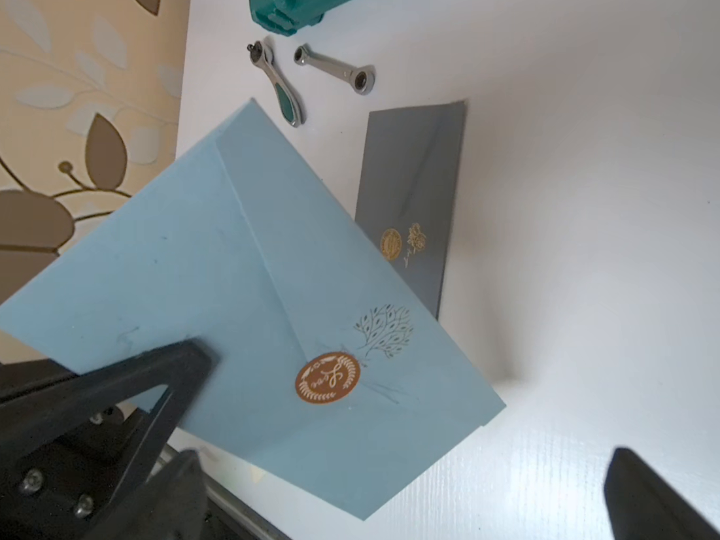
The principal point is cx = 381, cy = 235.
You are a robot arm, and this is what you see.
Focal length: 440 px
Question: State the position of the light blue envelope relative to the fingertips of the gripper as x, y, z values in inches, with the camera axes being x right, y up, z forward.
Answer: (-2.4, 1.6, 2.7)

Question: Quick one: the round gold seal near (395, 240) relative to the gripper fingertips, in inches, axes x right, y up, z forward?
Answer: (-0.1, 1.7, 10.7)

